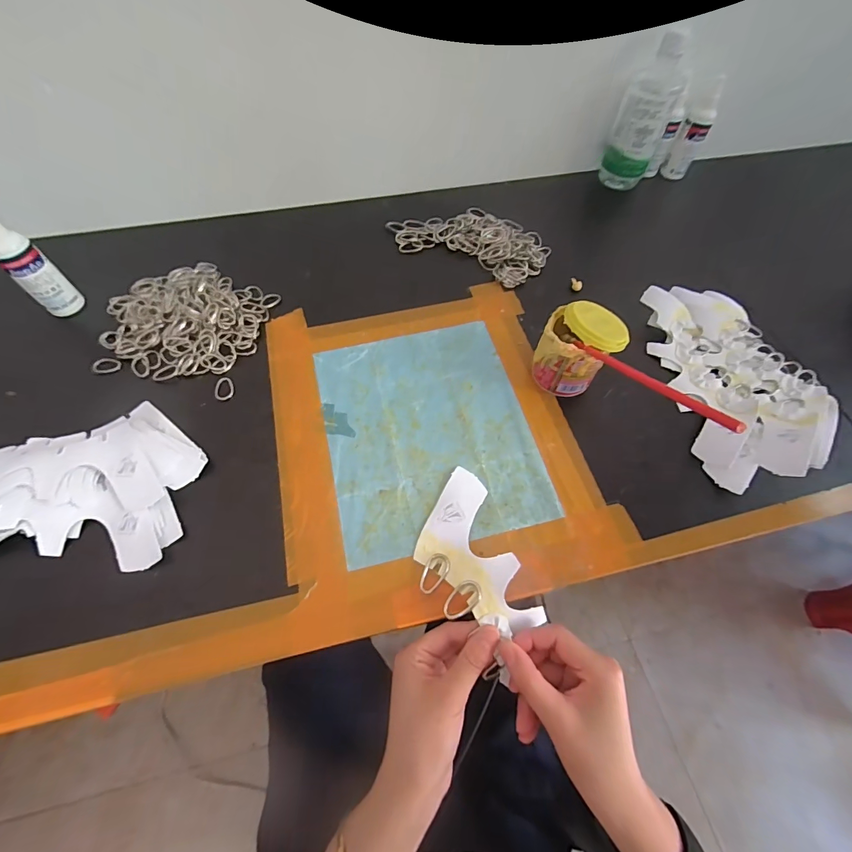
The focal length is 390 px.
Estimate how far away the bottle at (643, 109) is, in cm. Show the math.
Edges: (683, 30), (609, 188)
Actual size ≈ 25.6 cm
Size in pixels = √((683 − 609)² + (188 − 30)²) = 174 px
Depth = focal length × actual size ÷ size in pixels = 390 × 25.6 ÷ 174 = 57.4 cm
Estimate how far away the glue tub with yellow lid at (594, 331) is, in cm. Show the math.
Edges: (609, 310), (538, 385)
Actual size ≈ 10.9 cm
Size in pixels = √((609 − 538)² + (385 − 310)²) = 103 px
Depth = focal length × actual size ÷ size in pixels = 390 × 10.9 ÷ 103 = 41.3 cm
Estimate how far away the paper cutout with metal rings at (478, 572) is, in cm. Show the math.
Edges: (456, 466), (536, 626)
Actual size ≈ 15.1 cm
Size in pixels = √((536 − 456)² + (626 − 466)²) = 179 px
Depth = focal length × actual size ÷ size in pixels = 390 × 15.1 ÷ 179 = 32.9 cm
